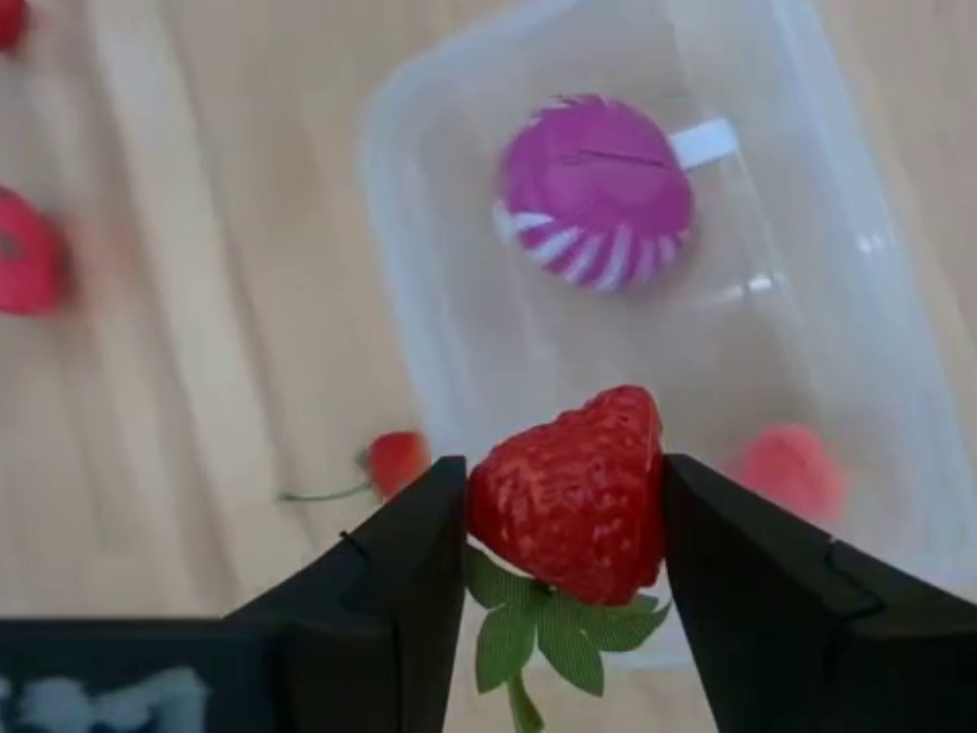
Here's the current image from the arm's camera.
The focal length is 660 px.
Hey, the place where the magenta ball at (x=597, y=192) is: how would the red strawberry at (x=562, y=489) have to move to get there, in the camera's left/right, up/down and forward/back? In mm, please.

right: 16, up: 63, forward: 76

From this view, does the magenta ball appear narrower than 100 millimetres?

Yes

